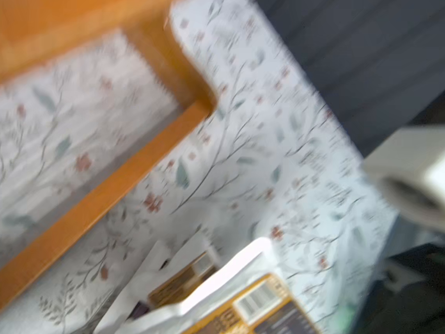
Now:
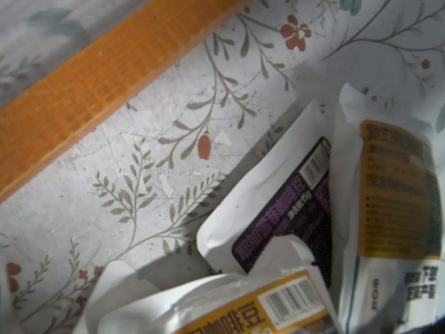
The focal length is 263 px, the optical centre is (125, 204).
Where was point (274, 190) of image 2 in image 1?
[146, 293]
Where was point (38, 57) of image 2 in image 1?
[10, 240]
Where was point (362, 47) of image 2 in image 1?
[193, 203]
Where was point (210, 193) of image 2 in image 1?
[108, 299]
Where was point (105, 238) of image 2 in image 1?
out of view
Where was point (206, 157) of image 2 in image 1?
[106, 278]
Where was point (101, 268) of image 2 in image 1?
out of view
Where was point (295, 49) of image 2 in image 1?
[153, 211]
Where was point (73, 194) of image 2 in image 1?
[27, 312]
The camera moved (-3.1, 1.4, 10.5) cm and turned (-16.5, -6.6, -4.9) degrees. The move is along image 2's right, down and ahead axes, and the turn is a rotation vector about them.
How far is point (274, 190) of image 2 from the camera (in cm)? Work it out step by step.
Same point in image 1: (146, 293)
Lens distortion: small, but non-square pixels can throw off triangulation
Depth by eye ≈ 12.6 cm
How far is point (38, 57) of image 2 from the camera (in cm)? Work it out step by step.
Same point in image 1: (10, 240)
Lens distortion: small, but non-square pixels can throw off triangulation
Depth by eye ≈ 10.2 cm
